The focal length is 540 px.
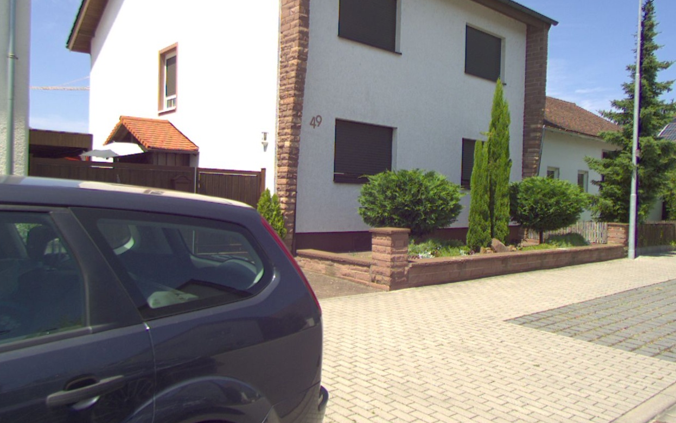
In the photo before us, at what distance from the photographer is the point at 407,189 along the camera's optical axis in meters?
9.80

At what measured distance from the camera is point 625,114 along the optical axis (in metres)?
15.2

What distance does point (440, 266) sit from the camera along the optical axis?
351 inches

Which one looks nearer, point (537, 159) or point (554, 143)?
point (537, 159)

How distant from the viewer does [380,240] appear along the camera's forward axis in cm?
838

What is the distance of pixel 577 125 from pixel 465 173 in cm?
641

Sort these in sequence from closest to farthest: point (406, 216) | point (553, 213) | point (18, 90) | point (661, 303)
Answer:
point (18, 90) < point (661, 303) < point (406, 216) < point (553, 213)

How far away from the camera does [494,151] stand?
500 inches

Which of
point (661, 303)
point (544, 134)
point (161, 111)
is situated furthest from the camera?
point (544, 134)

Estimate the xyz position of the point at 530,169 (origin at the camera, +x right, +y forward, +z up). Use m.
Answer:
(5.71, 16.43, 1.23)

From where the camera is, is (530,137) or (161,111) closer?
(161,111)

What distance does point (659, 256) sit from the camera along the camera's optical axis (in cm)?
1468

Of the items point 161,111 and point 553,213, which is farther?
point 161,111

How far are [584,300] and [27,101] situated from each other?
853 centimetres

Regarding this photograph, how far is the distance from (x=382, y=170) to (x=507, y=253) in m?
2.78

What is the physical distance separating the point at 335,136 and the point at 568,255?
5664 mm

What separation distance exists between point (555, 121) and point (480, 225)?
23.8ft

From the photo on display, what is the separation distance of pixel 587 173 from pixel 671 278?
32.2 feet

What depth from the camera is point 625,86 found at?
15285 mm

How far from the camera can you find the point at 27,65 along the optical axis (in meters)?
7.48

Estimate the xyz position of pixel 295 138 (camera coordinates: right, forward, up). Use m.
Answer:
(-0.81, 10.23, 1.35)

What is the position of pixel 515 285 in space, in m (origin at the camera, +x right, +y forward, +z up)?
(2.88, 9.03, -1.16)

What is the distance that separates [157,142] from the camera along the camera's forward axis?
40.1 feet
